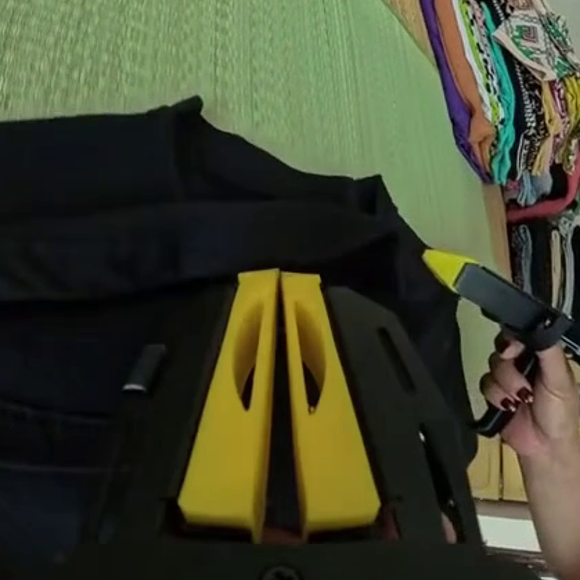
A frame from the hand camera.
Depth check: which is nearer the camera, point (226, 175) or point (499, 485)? point (226, 175)
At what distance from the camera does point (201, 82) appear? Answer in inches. approx. 11.5 inches
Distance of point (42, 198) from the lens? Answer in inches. approx. 6.7 inches
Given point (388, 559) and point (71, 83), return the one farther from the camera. point (71, 83)
